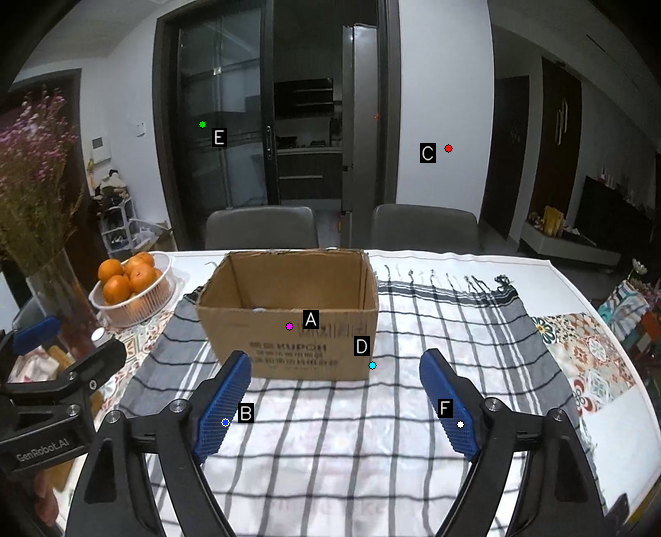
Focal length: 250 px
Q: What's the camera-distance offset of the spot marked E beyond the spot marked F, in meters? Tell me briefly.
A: 1.200 m.
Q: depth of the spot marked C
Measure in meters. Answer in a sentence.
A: The spot marked C sits about 1.227 m away.
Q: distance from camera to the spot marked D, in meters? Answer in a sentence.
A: I'd estimate 0.400 m.
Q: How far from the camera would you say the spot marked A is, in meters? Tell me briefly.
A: Around 0.299 m.
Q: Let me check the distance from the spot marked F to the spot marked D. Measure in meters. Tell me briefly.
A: Close to 0.342 m.
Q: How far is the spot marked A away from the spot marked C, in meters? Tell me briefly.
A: Roughly 1.449 m.
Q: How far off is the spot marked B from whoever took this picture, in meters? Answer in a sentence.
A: The spot marked B sits about 0.082 m away.
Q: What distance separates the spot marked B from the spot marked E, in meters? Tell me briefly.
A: Best guess: 1.826 m.
